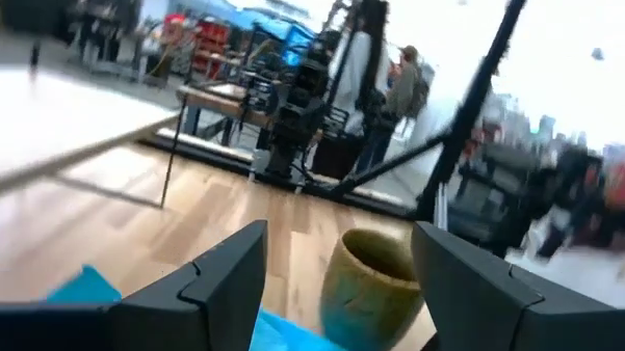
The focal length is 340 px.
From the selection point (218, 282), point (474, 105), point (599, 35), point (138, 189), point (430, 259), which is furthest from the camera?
point (599, 35)

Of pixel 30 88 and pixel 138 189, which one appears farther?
pixel 138 189

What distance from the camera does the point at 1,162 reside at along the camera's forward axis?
0.207 metres

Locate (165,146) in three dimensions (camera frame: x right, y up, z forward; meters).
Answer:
(-0.332, 0.065, 0.764)

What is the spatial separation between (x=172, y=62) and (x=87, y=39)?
1.008 metres

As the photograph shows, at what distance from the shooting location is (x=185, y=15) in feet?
13.908

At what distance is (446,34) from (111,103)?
13.311 ft

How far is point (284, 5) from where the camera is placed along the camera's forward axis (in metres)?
4.063

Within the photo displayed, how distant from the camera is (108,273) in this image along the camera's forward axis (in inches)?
13.68

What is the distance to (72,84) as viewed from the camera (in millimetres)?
404

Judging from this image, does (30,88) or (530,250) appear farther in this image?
(530,250)

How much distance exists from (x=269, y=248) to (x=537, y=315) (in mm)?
457

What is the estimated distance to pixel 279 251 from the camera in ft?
1.624

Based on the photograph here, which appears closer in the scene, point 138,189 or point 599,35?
point 138,189

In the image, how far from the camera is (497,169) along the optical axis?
1.006m

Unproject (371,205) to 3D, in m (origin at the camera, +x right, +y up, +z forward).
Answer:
(0.143, -0.071, 0.810)

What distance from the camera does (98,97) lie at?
393mm

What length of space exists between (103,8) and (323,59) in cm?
472.4

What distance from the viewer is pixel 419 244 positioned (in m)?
0.099

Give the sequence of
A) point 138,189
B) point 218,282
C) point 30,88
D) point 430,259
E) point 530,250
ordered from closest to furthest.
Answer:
point 218,282 < point 430,259 < point 30,88 < point 138,189 < point 530,250

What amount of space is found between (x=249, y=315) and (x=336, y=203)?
70.6 centimetres

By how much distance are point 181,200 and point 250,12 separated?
4175 millimetres

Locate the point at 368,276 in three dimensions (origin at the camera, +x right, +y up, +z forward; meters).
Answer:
(0.049, -0.088, 0.289)
